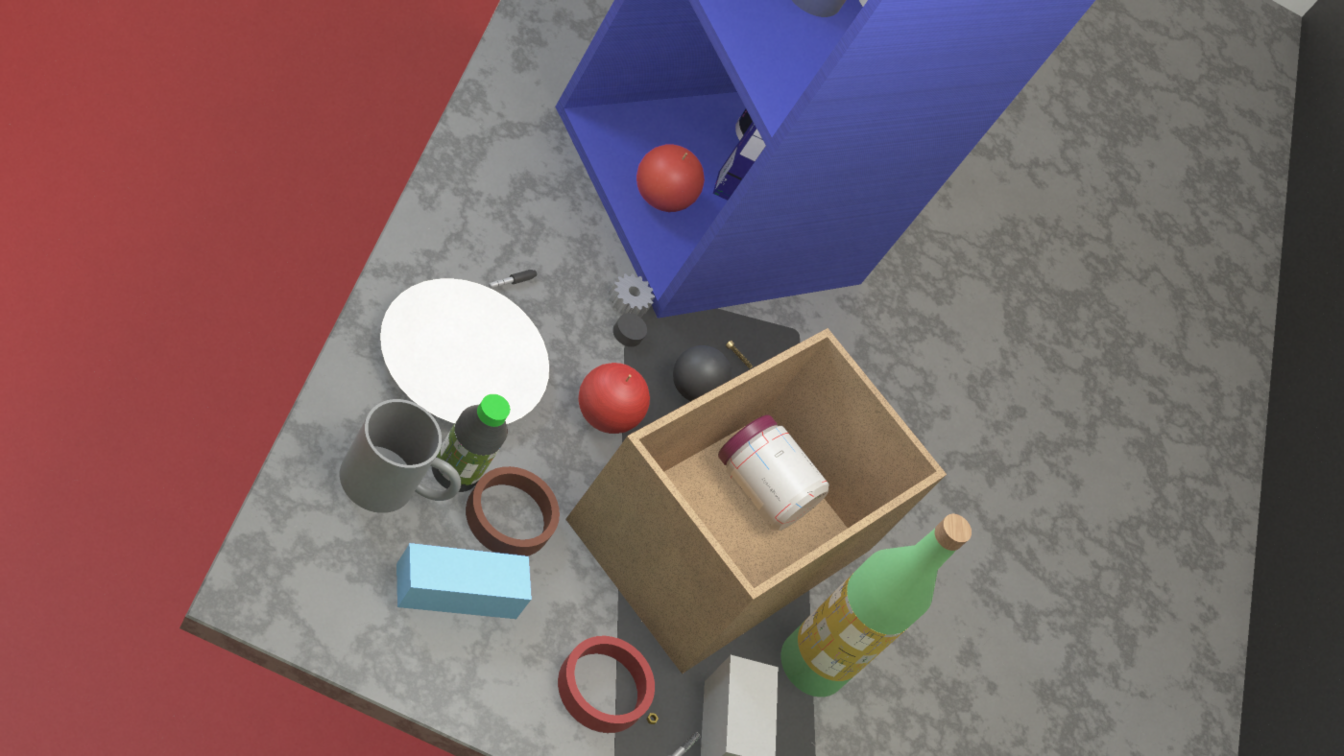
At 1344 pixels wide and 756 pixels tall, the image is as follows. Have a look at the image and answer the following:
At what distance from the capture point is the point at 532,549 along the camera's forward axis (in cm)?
201.7

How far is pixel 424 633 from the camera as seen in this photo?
193.4 cm

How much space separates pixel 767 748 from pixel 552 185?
72.9cm

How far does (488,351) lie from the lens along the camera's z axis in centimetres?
214.4

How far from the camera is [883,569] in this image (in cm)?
193.2

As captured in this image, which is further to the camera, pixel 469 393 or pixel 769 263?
pixel 769 263

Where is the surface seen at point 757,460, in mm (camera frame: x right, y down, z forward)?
(91, 87, 2126)

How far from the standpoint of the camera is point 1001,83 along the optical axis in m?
2.120

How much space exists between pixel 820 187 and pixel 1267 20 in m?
1.267

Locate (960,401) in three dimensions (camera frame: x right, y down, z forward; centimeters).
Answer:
(34.4, 2.8, 239.3)

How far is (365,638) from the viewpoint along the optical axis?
190.6cm

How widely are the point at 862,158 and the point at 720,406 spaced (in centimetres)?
31.3

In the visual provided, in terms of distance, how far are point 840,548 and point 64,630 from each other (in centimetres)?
122.4

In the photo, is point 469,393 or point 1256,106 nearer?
point 469,393

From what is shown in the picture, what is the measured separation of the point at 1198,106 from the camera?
290.8cm

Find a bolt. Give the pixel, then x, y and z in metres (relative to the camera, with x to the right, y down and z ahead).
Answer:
(686, 744), at (0.015, 0.361, 1.973)

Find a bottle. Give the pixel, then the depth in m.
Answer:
[869, 611], 1.947 m

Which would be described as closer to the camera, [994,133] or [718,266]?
[718,266]

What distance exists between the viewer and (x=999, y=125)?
8.868 feet
